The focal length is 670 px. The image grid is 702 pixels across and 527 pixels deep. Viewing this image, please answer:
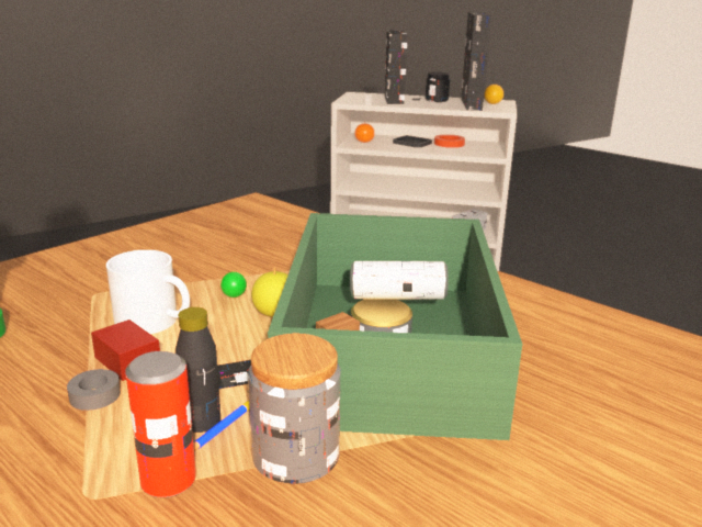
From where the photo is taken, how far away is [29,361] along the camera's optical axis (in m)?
0.86

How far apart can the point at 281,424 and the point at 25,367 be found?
40.8 centimetres

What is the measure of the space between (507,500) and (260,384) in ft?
0.86

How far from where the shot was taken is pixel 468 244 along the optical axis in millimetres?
1033

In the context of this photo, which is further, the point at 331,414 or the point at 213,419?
the point at 213,419

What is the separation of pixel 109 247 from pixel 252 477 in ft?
2.25

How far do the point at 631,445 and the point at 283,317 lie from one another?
15.72 inches

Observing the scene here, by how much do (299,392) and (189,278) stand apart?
53.9cm

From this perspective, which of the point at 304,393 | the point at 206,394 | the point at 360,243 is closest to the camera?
the point at 304,393

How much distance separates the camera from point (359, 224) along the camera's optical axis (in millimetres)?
1031

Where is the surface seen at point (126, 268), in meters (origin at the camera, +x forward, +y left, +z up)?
(0.962, 0.321, -0.007)

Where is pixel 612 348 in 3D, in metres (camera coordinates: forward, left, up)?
(0.915, -0.356, -0.116)

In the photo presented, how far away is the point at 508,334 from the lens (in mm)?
698

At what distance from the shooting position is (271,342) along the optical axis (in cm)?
66.5

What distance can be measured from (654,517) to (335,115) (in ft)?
6.13

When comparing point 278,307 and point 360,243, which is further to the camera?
point 360,243

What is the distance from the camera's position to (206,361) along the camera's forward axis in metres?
0.70

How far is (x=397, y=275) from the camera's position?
922 mm

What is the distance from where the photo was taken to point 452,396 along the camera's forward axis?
2.329ft

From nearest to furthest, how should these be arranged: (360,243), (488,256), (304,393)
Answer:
(304,393)
(488,256)
(360,243)

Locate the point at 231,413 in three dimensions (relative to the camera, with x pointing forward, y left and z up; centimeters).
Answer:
(74.7, 13.2, -16.6)

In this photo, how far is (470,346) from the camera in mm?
685

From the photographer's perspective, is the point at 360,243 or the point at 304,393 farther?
the point at 360,243
